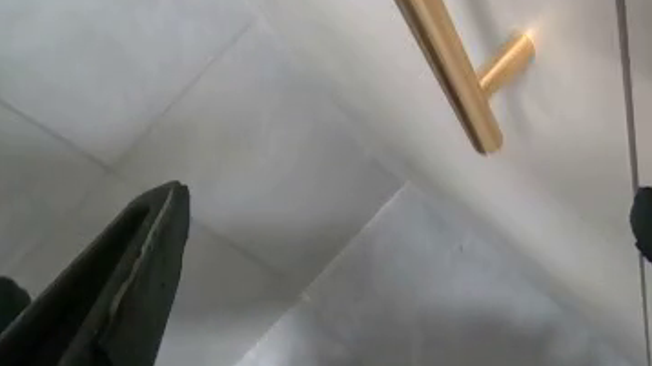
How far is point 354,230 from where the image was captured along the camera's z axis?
0.947 m

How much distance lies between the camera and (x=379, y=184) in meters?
0.923

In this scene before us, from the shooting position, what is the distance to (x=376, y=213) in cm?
95.0

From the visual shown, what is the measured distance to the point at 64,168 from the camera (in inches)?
29.33

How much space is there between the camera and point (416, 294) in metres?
0.862

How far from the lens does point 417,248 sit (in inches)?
35.14

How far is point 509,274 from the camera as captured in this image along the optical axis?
79.5 cm

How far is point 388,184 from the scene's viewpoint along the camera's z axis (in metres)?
0.933

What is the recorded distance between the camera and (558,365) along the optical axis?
71.5cm
